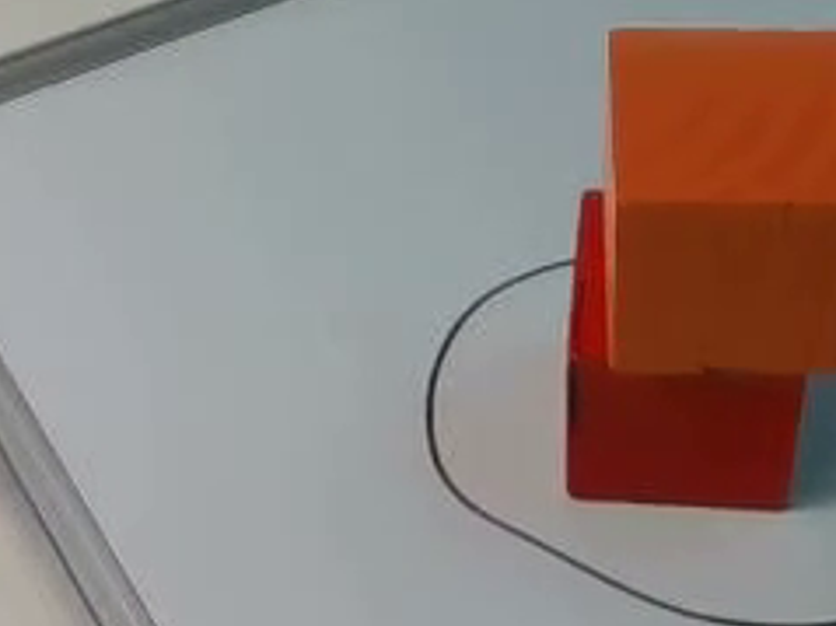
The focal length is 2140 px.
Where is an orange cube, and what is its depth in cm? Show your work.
Pixel: (736, 124)
Opposite edges: (739, 33), (739, 372)
Size in the image = 372 - 33 = 339 px
True size ≈ 6.8 cm
Depth = focal length * true size / size in the image = 2140 * 6.8 / 339 = 42.9 cm
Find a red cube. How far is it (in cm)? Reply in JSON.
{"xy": [676, 438], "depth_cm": 46.0}
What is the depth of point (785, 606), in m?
0.46
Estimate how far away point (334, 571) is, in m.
0.47
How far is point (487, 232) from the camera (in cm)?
53.7
